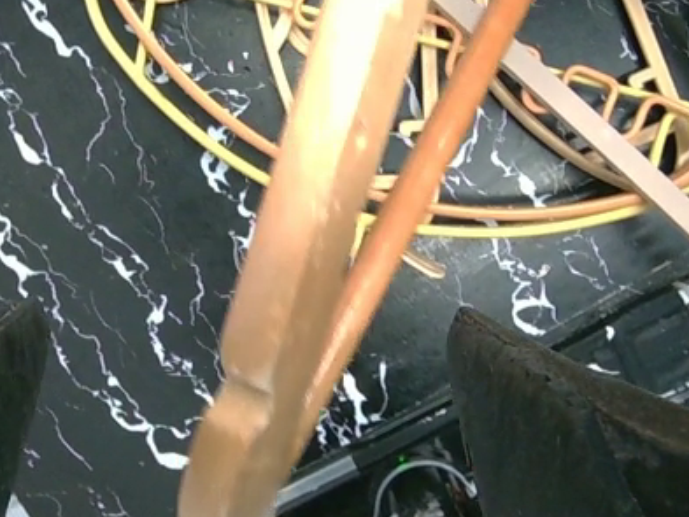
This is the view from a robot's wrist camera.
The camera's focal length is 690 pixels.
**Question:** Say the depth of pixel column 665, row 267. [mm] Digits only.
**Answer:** 470

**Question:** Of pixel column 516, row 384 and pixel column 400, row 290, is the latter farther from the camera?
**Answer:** Yes.

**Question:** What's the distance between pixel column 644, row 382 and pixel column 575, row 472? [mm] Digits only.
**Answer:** 426

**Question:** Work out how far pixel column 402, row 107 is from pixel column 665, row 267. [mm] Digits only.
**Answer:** 198

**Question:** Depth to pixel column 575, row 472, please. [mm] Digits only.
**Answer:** 94

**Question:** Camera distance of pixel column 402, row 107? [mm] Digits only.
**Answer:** 439

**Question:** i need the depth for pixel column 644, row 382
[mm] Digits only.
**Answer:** 483

